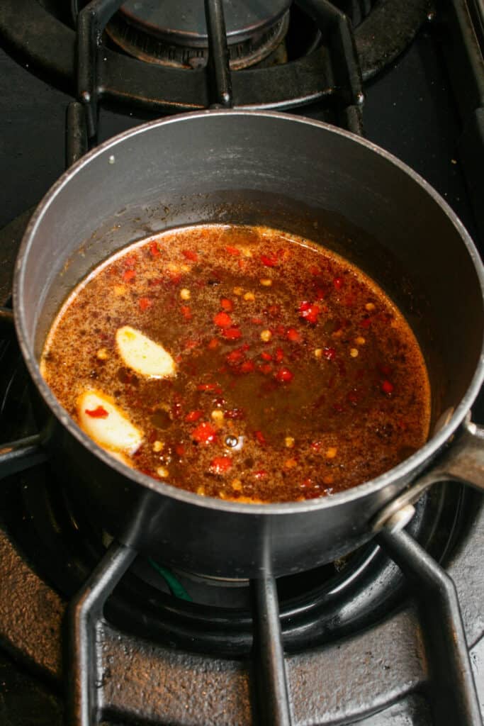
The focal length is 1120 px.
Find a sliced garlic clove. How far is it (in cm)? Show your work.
Pixel: (108, 423)
Edges: (79, 396), (134, 450)
Span in pixels = sqrt((134 - 79)**2 + (450 - 396)**2) = 77 px
Actual span ~ 2.7 cm
Distance from the camera = focal length * actual span / span in pixels = 1120 * 2.7 / 77 = 39.3 cm
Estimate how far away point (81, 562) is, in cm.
36.3
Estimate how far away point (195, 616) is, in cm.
35.9
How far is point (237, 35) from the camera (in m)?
0.449
